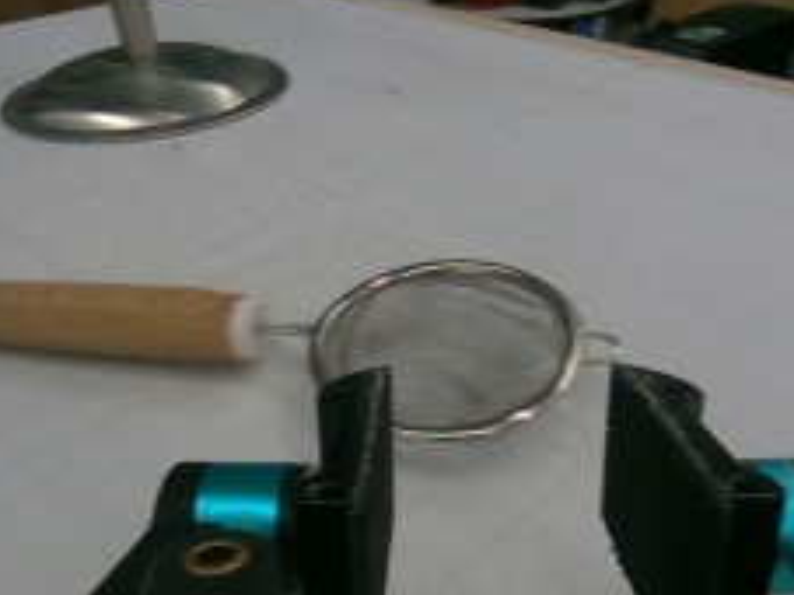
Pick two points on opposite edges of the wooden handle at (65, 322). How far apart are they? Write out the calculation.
Actual span ~ 1.9 cm
Opposite edges: (64, 351), (68, 284)
Span in pixels = sqrt((68 - 64)**2 + (351 - 284)**2) = 67 px
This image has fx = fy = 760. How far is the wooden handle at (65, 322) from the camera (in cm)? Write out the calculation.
Distance = focal length * actual span / span in pixels = 760 * 1.9 / 67 = 21.6 cm
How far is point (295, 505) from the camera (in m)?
0.073
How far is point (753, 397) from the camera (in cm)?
19.9
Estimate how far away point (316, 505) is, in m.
0.071
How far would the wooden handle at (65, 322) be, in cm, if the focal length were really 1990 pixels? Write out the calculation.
Distance = focal length * actual span / span in pixels = 1990 * 1.9 / 67 = 56.4 cm
